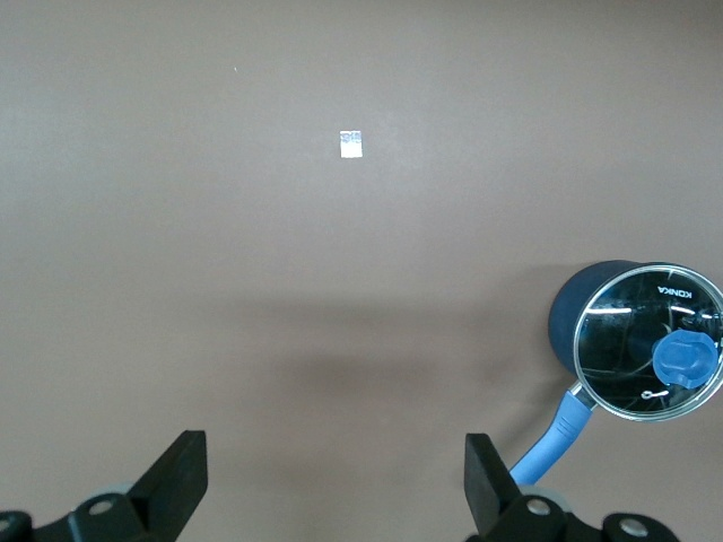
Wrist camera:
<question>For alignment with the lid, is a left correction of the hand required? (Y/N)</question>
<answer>N.</answer>
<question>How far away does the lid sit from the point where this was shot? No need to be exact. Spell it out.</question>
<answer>Forty-seven centimetres.</answer>
